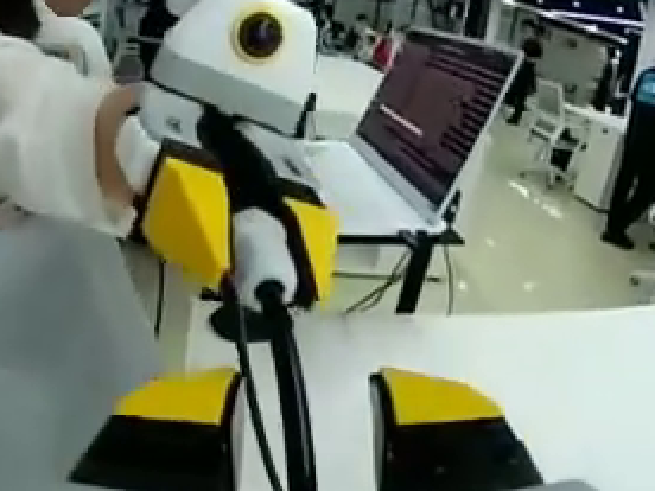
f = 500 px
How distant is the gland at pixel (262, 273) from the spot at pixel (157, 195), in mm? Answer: 51mm or so.
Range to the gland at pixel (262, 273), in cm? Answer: It's 13.5cm away.
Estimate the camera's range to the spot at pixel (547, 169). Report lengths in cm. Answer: I'd estimate 460.0cm.
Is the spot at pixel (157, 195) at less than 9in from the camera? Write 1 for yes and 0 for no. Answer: 1
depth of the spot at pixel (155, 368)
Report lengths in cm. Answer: About 47.9cm.
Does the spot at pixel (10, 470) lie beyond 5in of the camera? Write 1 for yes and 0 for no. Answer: 1
